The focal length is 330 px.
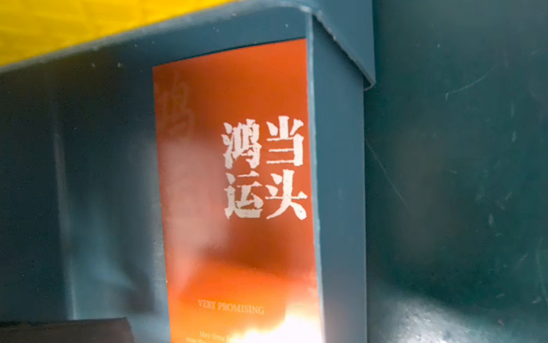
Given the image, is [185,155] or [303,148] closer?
[303,148]

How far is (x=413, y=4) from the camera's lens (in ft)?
0.43

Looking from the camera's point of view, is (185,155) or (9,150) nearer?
(185,155)

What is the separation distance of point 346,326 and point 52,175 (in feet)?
0.59

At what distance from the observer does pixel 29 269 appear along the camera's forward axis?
0.615 ft

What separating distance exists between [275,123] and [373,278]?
0.239 feet

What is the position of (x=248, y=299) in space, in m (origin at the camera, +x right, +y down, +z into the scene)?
(-0.011, 0.054, 0.147)

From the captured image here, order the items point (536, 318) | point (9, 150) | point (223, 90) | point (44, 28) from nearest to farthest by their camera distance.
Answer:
point (44, 28) < point (536, 318) < point (223, 90) < point (9, 150)

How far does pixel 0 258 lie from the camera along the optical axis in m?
0.18

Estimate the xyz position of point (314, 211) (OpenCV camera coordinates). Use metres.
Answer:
(0.011, 0.010, 0.084)

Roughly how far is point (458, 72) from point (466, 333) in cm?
9.4

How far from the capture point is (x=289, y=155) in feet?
0.44

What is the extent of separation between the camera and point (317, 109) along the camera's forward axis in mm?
86

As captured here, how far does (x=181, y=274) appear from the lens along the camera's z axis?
6.45 inches

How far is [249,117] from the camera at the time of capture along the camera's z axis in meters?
0.14

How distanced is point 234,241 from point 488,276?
10.4 centimetres

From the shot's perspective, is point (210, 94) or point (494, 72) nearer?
point (494, 72)

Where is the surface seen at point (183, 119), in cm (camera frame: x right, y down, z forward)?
(-3.8, -2.1, 15.8)

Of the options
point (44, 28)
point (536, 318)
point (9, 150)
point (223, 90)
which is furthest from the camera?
point (9, 150)

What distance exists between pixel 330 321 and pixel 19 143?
0.18 m

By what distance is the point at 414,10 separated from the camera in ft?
0.43

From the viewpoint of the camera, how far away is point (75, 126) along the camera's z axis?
203mm

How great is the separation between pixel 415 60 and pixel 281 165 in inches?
2.58
